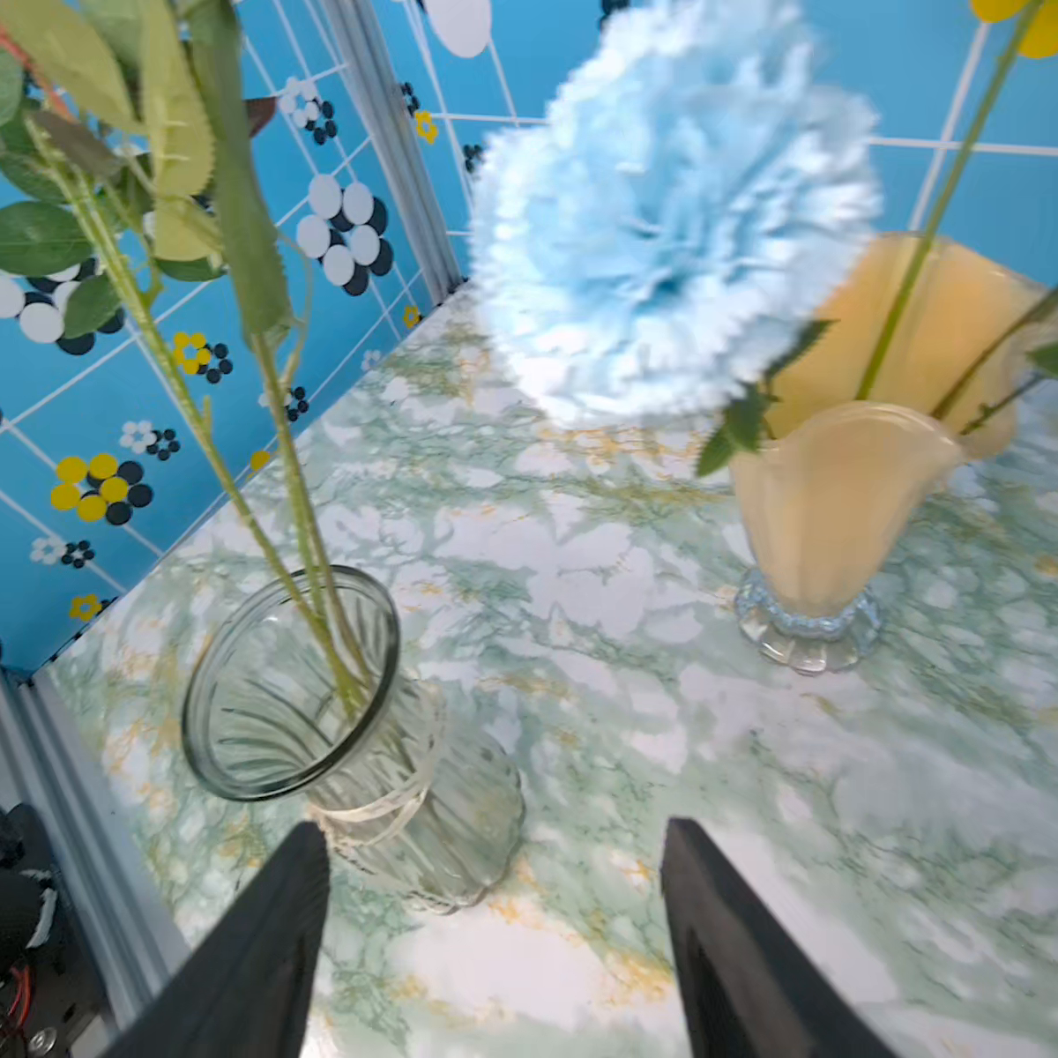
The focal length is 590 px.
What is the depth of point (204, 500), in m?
0.767
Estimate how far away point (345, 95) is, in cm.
73.6
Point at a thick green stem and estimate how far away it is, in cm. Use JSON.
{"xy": [907, 284], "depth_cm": 28.0}
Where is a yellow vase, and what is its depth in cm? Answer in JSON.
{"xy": [830, 490], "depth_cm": 25.9}
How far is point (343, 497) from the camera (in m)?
0.631
